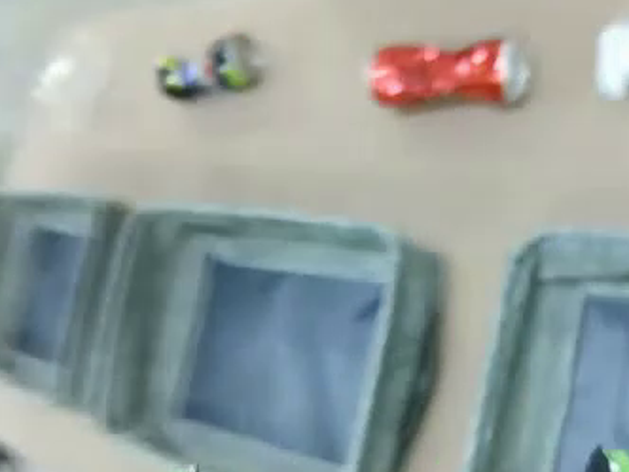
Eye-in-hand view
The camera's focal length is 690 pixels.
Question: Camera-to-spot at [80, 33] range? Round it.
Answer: 0.97 metres

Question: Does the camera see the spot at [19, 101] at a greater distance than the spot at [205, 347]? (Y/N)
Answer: Y

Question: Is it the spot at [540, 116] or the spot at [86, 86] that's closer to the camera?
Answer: the spot at [540, 116]

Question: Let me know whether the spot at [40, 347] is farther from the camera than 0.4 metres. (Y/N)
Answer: Y

